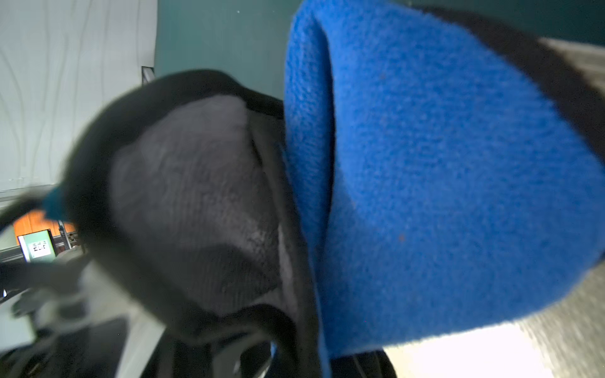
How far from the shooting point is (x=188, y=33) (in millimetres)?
240

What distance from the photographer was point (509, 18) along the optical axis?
7.4cm

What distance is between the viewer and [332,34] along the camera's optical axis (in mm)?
62

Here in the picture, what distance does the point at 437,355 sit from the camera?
0.111 metres

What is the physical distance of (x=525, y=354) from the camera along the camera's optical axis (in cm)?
8.7

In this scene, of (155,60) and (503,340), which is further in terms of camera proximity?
(155,60)

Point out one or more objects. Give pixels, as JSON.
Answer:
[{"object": "cloth", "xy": [442, 180]}]

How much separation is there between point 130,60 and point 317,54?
44.1cm

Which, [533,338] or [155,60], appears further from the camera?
[155,60]

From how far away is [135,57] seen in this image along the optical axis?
350mm

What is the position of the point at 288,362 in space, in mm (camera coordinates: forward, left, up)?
(69, 5, -53)

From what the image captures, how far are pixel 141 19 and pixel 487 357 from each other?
0.492 m

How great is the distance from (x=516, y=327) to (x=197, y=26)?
320 millimetres

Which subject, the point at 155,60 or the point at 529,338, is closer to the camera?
the point at 529,338

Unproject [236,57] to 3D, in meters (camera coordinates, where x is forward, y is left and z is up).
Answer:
(0.183, 0.058, 0.104)

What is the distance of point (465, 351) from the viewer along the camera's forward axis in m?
0.102

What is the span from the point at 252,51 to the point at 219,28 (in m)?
0.057

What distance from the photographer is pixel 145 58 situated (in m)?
0.353
